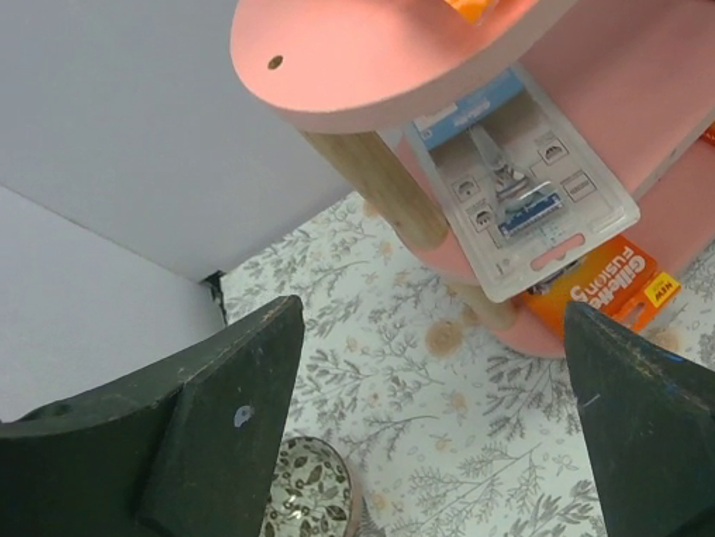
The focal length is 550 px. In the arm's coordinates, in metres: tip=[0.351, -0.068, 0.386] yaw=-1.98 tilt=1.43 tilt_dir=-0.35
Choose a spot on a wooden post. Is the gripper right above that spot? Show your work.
Wooden post: pixel (361, 158)
Going straight down, the gripper lands at: (610, 485)
Offset right in the image ≈ -0.068 m
Offset up in the image ≈ 0.123 m
Image right, in the arm's axes = (cos(yaw), sin(yaw)) = (cos(-1.98), sin(-1.98)) = (-0.398, -0.917)
Image up, in the arm's axes = (-sin(yaw), cos(yaw)) = (0.917, -0.398)
Move = offset right × image right + offset up × image up = -0.068 × (-0.398, -0.917) + 0.123 × (0.917, -0.398) = (0.140, 0.013) m
New position = tip + move = (0.351, -0.068) + (0.140, 0.013) = (0.491, -0.055) m
Distance to move = √(0.140² + 0.013²) = 0.141 m
Lined up (within 0.02 m)? 0.141 ≥ 0.02, so no
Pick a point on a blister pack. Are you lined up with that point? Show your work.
Blister pack: pixel (529, 200)
Going straight down, the gripper lands at: (610, 485)
Offset right in the image ≈ -0.001 m
Offset up in the image ≈ 0.139 m
Image right, in the arm's axes = (cos(yaw), sin(yaw)) = (cos(-1.98), sin(-1.98)) = (-0.398, -0.917)
Image up, in the arm's axes = (-sin(yaw), cos(yaw)) = (0.917, -0.398)
Move = offset right × image right + offset up × image up = -0.001 × (-0.398, -0.917) + 0.139 × (0.917, -0.398) = (0.128, -0.054) m
New position = tip + move = (0.351, -0.068) + (0.128, -0.054) = (0.479, -0.122) m
Distance to move = √(0.128² + (-0.054)²) = 0.139 m
Lined up (within 0.02 m)? 0.139 ≥ 0.02, so no
